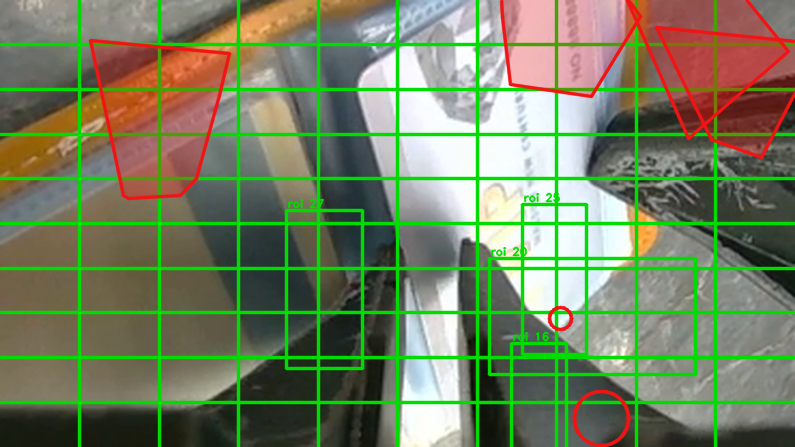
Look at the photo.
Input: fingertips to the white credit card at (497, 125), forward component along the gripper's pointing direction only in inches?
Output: 0.9 inches.
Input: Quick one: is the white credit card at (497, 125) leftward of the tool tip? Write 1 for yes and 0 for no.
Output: 0
